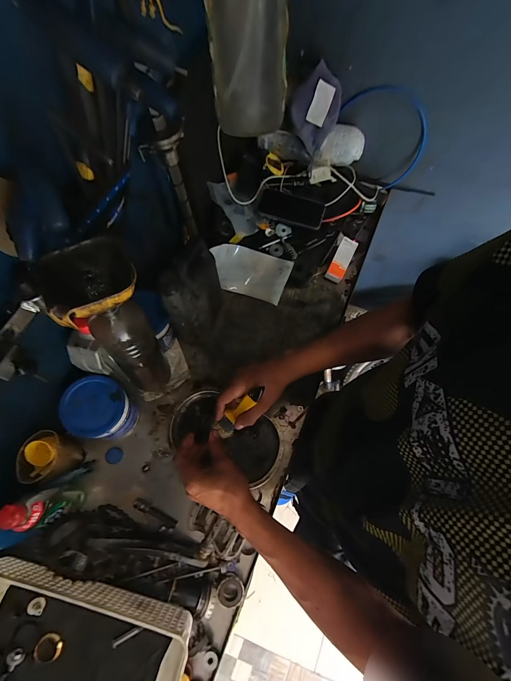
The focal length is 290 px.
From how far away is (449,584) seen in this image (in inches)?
7.45

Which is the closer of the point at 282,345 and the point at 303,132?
the point at 282,345

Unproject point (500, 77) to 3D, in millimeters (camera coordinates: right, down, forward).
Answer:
(455, -478, 603)

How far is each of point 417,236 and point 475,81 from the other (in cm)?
34.8

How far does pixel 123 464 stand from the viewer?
1.716 ft

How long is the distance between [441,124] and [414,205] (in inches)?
6.91

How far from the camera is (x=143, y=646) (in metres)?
0.362

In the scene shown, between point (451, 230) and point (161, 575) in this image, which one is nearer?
point (161, 575)

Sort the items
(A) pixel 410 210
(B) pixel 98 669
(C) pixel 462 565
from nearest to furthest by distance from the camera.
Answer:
(C) pixel 462 565
(B) pixel 98 669
(A) pixel 410 210

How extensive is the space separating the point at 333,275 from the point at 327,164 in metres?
0.263

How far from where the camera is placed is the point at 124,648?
0.360 m

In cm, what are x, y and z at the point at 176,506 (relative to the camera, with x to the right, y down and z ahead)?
(-14.8, 31.3, 49.7)

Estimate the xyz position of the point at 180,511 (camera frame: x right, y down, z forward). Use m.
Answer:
(-0.139, 0.320, 0.493)

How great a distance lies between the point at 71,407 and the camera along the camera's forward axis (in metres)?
0.470

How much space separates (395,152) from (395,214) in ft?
0.518

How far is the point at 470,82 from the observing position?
631 mm

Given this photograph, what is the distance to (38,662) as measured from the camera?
34.9 cm

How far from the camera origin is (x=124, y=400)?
0.491 m

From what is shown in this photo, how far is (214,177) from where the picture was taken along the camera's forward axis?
68.4 cm

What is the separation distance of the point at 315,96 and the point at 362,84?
107 millimetres

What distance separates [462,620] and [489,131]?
34.22 inches

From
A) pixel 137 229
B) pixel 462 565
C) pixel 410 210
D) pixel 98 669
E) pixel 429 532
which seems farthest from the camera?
pixel 410 210

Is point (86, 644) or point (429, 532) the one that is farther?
point (86, 644)
